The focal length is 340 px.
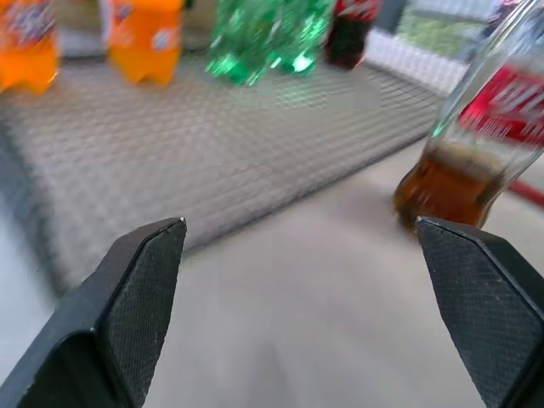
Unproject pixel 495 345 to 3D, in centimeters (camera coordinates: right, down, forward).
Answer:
(4.4, 2.8, 6.6)

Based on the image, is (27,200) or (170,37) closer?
(27,200)

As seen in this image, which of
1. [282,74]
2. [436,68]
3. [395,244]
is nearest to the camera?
[395,244]

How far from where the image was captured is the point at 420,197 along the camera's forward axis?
0.21 m

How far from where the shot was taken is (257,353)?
5.22 inches

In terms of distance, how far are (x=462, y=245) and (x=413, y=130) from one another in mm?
286

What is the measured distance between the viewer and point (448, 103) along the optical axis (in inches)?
7.56

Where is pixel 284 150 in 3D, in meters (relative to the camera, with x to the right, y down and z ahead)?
(0.009, -0.042, 0.260)

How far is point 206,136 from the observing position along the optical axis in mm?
252

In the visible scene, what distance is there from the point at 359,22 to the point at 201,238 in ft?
1.26

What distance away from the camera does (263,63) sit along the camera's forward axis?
1.165 ft

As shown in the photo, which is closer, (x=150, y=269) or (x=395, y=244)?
(x=150, y=269)

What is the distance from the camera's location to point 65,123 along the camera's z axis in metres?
0.22

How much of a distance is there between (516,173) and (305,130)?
0.16 m

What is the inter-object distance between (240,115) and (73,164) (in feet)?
0.47

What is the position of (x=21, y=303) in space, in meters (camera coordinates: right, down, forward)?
(-0.094, 0.037, 0.124)

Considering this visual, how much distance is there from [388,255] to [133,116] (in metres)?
0.20

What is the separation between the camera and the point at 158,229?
0.09m

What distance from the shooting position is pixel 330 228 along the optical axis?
0.20m

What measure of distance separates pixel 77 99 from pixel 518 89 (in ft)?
0.92

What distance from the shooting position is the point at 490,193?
0.19 m

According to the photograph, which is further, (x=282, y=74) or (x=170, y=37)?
(x=282, y=74)

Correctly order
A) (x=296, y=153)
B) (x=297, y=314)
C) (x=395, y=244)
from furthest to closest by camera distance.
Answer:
(x=296, y=153)
(x=395, y=244)
(x=297, y=314)
